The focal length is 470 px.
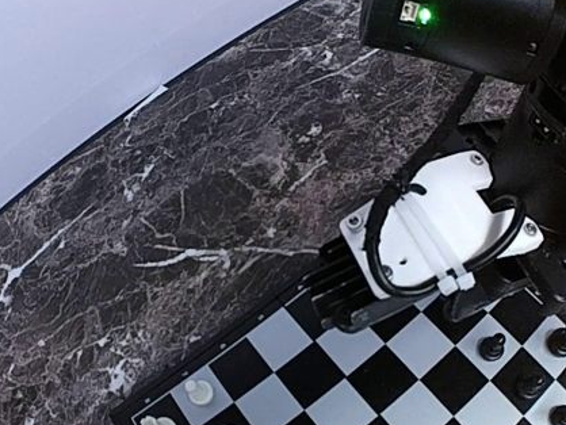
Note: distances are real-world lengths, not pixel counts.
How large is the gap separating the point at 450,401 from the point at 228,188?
0.795 feet

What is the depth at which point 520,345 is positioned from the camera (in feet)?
0.85

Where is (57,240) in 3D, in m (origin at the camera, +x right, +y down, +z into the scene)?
(-0.207, 0.025, 0.393)

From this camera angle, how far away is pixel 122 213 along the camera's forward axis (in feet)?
1.30

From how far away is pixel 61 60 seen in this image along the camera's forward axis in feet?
1.36

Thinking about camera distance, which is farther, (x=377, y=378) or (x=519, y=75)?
(x=377, y=378)

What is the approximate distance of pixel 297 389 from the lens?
272 mm

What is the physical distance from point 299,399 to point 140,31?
395 mm

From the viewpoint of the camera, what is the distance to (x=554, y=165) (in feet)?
0.51

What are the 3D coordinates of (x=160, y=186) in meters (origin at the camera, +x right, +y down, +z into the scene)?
(-0.109, -0.024, 0.406)

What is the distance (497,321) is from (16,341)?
373 mm

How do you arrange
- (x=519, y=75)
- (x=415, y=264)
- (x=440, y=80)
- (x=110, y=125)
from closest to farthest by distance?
(x=519, y=75), (x=415, y=264), (x=440, y=80), (x=110, y=125)

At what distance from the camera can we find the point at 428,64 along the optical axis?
1.432 ft

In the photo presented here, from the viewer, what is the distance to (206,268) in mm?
350

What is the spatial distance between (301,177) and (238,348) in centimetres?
15.3

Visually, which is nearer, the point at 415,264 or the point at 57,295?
the point at 415,264

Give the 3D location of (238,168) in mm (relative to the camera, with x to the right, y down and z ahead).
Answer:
(-38, -38, 400)

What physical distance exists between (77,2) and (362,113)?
29.3 centimetres

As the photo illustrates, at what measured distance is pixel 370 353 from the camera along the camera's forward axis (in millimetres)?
277

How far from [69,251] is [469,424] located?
34.6 cm

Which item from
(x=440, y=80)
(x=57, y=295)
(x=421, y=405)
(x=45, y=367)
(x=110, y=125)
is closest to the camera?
(x=421, y=405)

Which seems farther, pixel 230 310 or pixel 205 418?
pixel 230 310

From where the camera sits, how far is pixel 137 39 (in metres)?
0.46
